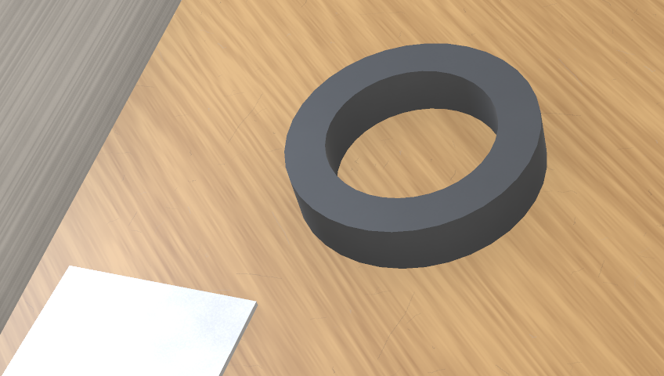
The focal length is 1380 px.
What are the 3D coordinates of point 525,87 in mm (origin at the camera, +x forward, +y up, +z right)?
(602, 44, 84)

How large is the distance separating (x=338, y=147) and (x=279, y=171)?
3.0 centimetres

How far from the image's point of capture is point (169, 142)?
0.664m

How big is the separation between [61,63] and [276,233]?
0.128m

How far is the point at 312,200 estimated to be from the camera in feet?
1.916

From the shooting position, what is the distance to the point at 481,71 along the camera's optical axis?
2.015 feet

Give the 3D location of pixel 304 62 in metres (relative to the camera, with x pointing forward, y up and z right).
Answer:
(0.682, 0.062, -0.014)

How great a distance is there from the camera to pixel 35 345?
23.33 inches

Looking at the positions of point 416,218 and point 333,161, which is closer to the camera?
point 416,218

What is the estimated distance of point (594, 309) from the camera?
544 mm

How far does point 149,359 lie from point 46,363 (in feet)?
0.152

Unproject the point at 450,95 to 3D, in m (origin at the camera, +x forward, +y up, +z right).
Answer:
(0.629, 0.042, 0.054)

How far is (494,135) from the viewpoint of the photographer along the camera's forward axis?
24.40 inches

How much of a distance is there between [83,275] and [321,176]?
0.382 ft

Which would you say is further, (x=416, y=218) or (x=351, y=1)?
(x=351, y=1)

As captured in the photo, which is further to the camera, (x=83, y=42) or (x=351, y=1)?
(x=351, y=1)

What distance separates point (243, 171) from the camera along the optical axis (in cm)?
64.0

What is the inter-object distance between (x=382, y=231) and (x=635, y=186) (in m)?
0.110

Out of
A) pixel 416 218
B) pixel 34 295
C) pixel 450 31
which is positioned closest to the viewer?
pixel 416 218

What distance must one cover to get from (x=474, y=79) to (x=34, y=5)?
7.75 inches

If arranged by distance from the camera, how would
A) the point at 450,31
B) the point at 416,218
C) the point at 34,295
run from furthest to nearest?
1. the point at 450,31
2. the point at 34,295
3. the point at 416,218

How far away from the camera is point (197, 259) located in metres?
0.609

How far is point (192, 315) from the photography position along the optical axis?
0.585 metres
